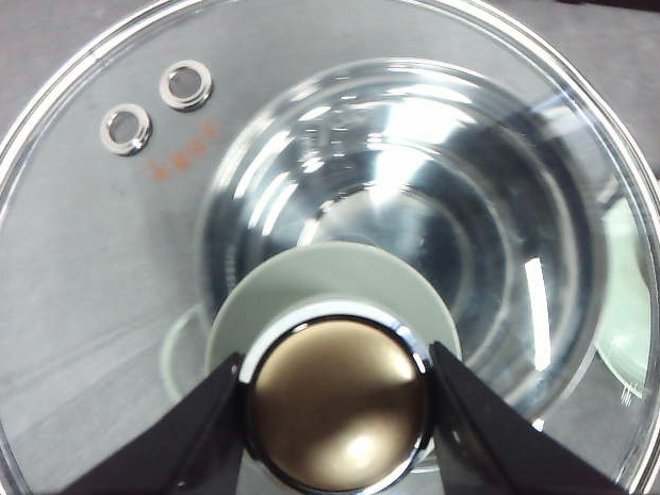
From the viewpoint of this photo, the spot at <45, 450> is 0.397 m away.
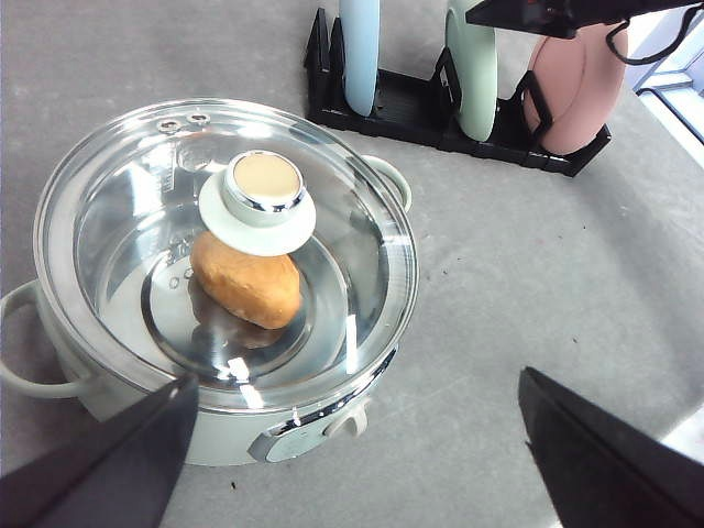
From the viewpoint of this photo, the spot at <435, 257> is 0.572 m away.
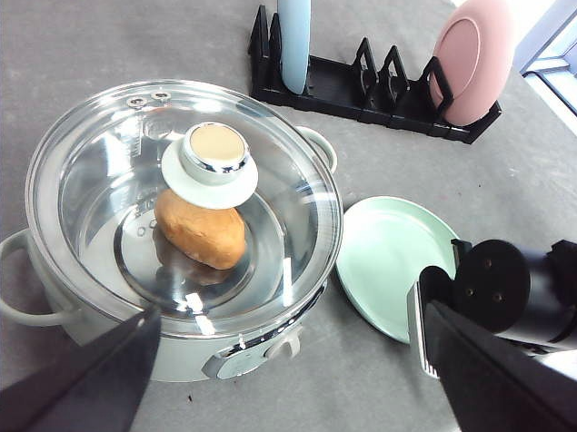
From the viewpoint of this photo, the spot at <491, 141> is 0.774 m away.
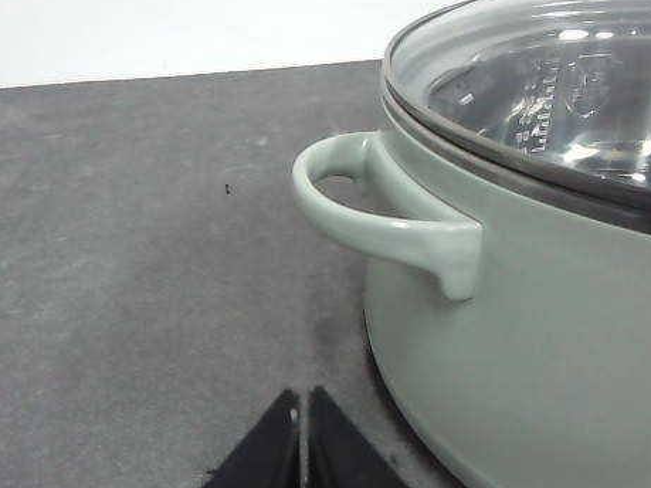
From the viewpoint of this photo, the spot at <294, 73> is 0.714 m away.
